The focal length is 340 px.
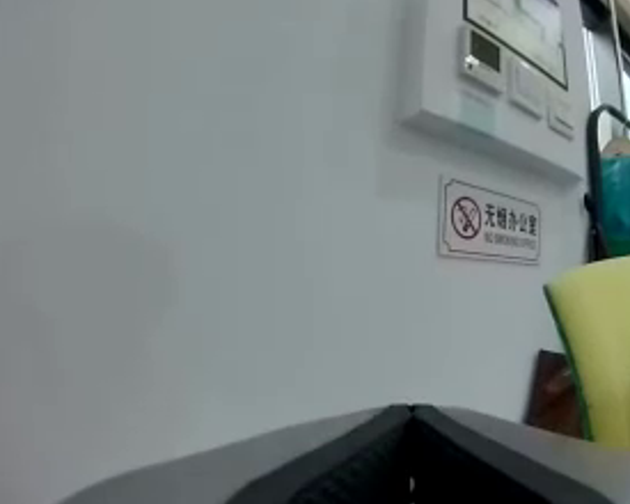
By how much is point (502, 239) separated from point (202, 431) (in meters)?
0.50

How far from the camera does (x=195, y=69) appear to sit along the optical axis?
1.111 feet

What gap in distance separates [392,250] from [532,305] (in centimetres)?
32.4

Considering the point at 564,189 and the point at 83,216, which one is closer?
the point at 83,216

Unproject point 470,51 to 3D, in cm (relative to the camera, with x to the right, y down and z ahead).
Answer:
(20.8, -28.8, 41.1)

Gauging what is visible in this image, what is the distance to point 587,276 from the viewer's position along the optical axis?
12.4 cm

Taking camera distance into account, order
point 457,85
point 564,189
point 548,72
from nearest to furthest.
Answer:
1. point 457,85
2. point 548,72
3. point 564,189

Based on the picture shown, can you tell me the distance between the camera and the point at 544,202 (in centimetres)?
55.5

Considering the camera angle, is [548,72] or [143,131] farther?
[548,72]

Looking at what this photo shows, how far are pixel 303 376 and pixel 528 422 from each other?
444 mm

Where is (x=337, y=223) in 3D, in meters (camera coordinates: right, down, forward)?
(0.026, -0.033, 0.400)

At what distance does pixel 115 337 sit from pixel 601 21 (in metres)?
2.31

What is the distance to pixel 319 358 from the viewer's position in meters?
0.39

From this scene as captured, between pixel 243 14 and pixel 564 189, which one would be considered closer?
pixel 243 14

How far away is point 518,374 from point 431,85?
499mm

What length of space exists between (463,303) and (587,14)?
6.222ft

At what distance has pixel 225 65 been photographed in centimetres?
35.0

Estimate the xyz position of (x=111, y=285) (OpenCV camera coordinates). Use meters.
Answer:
(-0.188, 0.031, 0.313)

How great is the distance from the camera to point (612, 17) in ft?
3.85

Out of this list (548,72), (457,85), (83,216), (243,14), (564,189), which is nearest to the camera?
(83,216)

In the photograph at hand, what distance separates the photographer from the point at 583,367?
11.7 centimetres

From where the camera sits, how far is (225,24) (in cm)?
34.7

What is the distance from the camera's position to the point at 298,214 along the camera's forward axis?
38.2 centimetres
